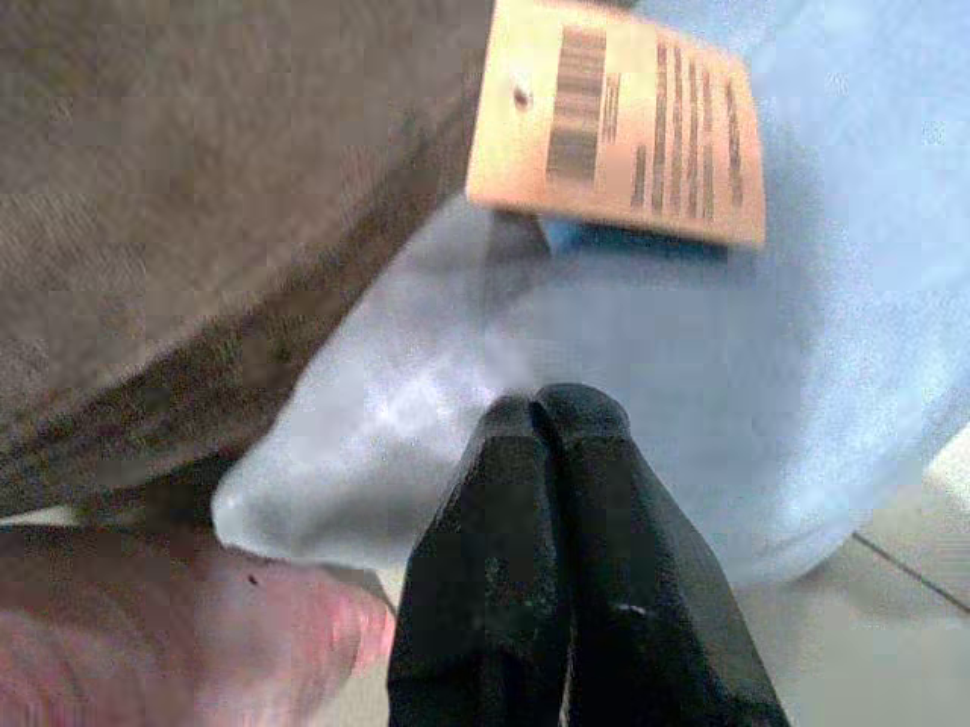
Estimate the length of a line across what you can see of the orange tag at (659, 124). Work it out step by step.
Real span: about 5.5 cm
Endpoints: (481, 96), (758, 141)
Apparent span = sqrt((758 - 481)^2 + (141 - 96)^2) = 281 px
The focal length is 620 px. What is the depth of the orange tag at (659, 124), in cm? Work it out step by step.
Distance from the camera = focal length * real span / apparent span = 620 * 5.5 / 281 = 12.1 cm
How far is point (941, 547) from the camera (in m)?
0.432
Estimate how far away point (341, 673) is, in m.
0.413
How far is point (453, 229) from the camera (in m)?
0.130
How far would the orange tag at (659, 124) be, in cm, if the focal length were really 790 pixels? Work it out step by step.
Distance from the camera = focal length * real span / apparent span = 790 * 5.5 / 281 = 15.5 cm
